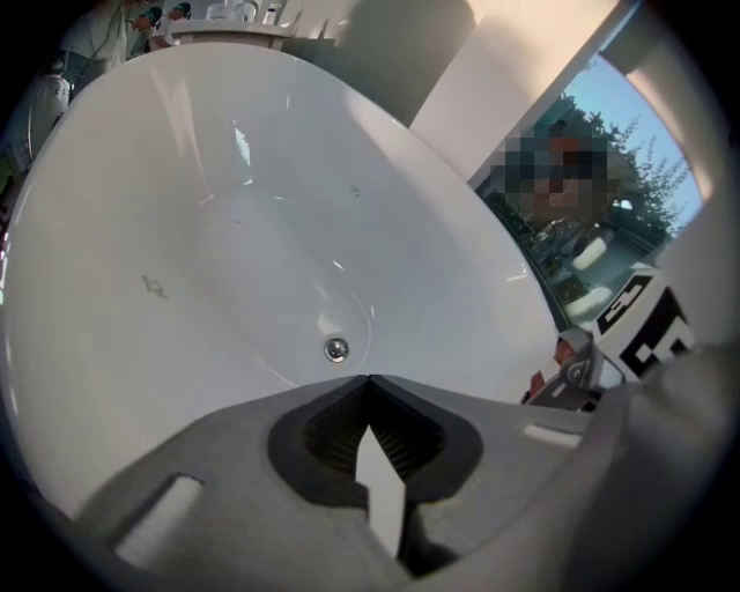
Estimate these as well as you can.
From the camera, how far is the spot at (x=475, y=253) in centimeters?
40.2 centimetres
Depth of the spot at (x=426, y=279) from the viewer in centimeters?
45.7 centimetres
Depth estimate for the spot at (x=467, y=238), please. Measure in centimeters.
40.5 centimetres
